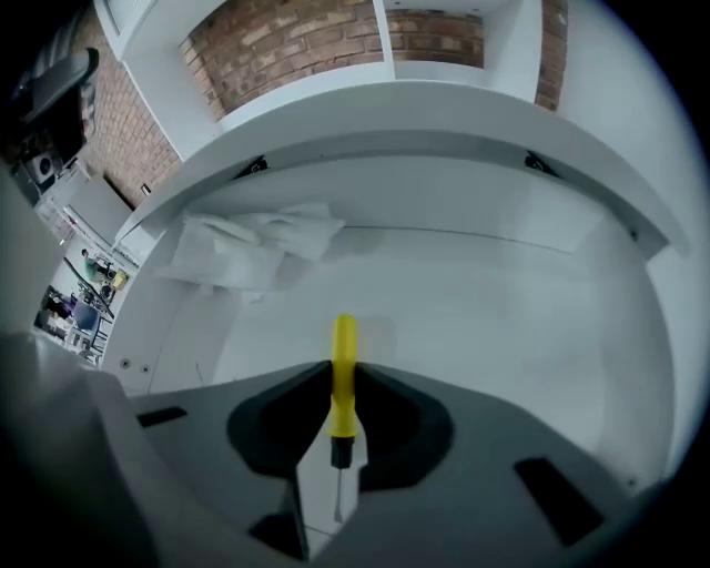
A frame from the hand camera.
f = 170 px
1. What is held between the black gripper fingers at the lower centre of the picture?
It is a screwdriver with a yellow handle.
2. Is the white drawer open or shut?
Open
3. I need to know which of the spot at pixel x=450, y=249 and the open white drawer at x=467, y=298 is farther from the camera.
The spot at pixel x=450, y=249
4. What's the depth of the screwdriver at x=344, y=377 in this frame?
104 millimeters
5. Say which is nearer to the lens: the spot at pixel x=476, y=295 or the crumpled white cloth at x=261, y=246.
The spot at pixel x=476, y=295
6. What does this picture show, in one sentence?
A fisheye view shows a gripper holding a yellow-handled screwdriver over an open white drawer with crumpled white material in one corner, with brick walls beyond.
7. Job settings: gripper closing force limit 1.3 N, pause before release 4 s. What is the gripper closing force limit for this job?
1.3 N
